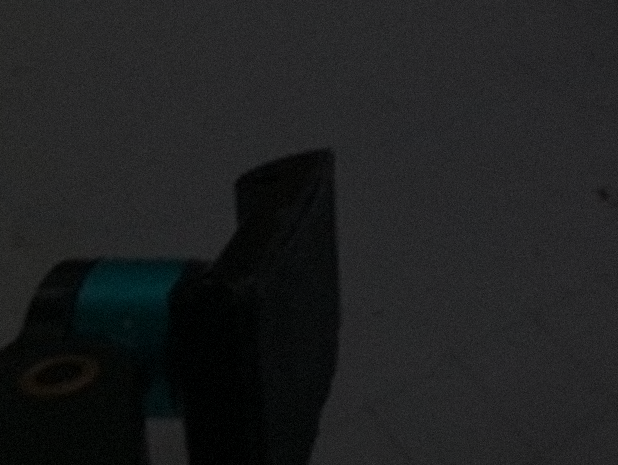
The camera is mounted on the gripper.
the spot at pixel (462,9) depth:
24.6cm.
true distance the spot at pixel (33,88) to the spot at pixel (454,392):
12.2cm.
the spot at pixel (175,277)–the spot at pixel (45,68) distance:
15.0cm.
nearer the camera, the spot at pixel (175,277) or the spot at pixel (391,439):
The spot at pixel (175,277).
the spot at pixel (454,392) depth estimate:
15.6cm.
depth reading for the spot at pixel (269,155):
19.8cm.
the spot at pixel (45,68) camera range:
21.6cm.
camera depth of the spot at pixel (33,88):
21.0cm.
